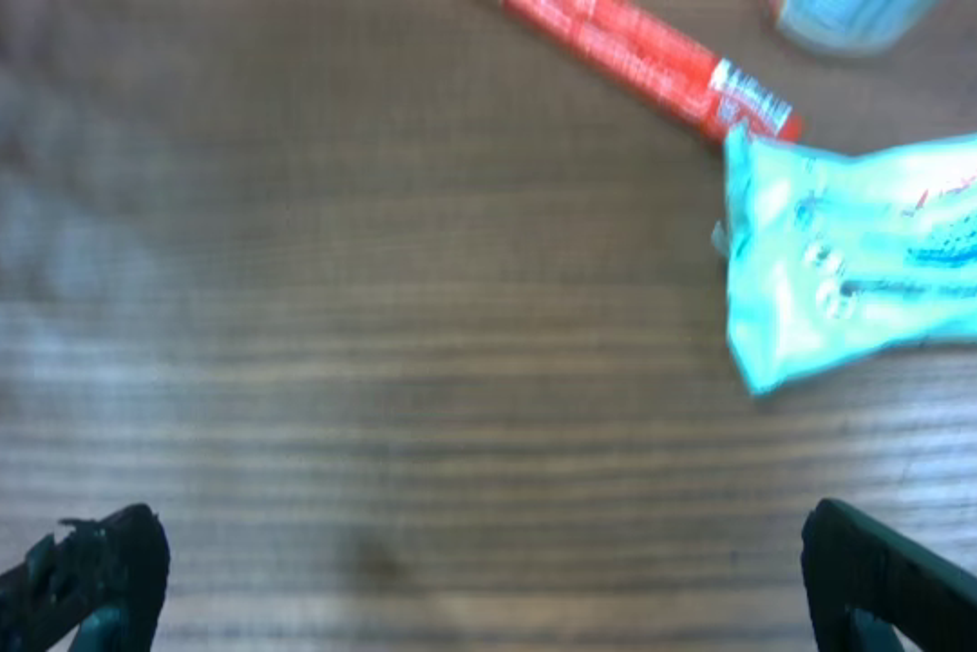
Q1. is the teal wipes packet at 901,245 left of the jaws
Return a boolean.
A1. False

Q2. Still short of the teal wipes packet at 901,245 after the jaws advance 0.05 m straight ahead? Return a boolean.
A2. True

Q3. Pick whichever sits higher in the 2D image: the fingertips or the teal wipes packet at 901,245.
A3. The teal wipes packet at 901,245

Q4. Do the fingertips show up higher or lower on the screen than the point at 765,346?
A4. Lower

